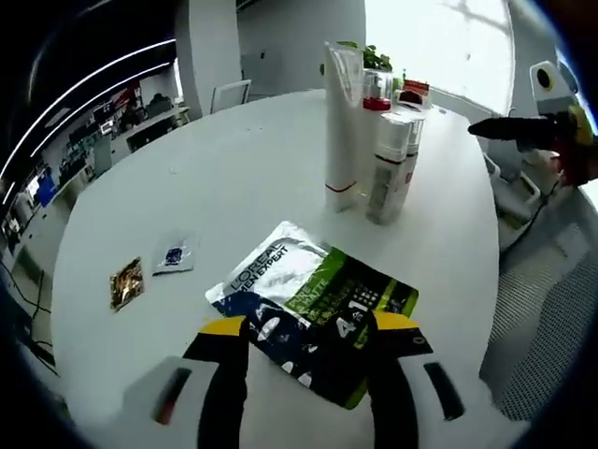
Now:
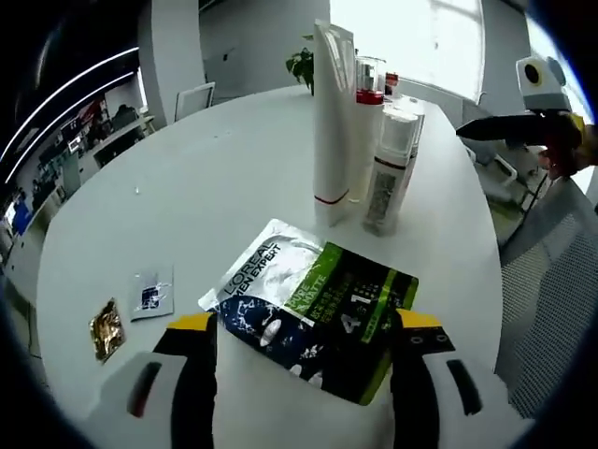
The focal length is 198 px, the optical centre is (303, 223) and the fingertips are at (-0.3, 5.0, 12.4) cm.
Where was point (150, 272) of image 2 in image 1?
[177, 237]
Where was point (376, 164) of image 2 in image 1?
[376, 159]
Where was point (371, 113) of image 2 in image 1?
[377, 117]
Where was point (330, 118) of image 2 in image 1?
[336, 120]
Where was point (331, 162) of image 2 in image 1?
[338, 156]
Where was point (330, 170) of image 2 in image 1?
[337, 163]
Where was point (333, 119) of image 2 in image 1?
[338, 121]
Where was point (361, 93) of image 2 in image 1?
[368, 100]
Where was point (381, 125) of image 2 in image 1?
[381, 127]
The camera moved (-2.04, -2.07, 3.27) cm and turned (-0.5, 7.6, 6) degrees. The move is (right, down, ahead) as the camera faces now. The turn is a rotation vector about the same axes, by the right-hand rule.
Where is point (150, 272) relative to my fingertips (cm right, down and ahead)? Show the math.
Match in image 1: (177, 237)
Lens distortion: too large to triangulate
Depth: about 16.9 cm
Right of the camera: about -17.2 cm
Down from the camera: about 5.5 cm
Offset = (right, down, depth) - fingertips = (-17.2, 5.5, 16.9) - (-0.3, 5.0, 12.4) = (-16.9, 0.5, 4.5) cm
Would the fingertips close on that exact spot? no
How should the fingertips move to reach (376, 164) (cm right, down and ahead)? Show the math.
Match in image 1: (376, 159)
Lens distortion: small
With the camera's turn undone = (376, 159) rotated by (0.5, -7.6, -6) degrees = (341, 154)
Parallax in x = 341 - 376 = -35 px
Pixels from centre = 341 - 303 = 38 px
Depth = (focal length * move right - pixels from centre * move ahead) / parallax = (198 * (-2.04) - 38 * 3.27) / (-35) = (-403.92 - 124.26) / (-35) = -528.18 / (-35) = 15.1 cm
Right of the camera: about 6.0 cm
Down from the camera: about -4.9 cm
Offset = (right, down, depth) - fingertips = (6.0, -4.9, 15.1) - (-0.3, 5.0, 12.4) = (6.3, -9.9, 2.7) cm
Would the fingertips close on that exact spot? no
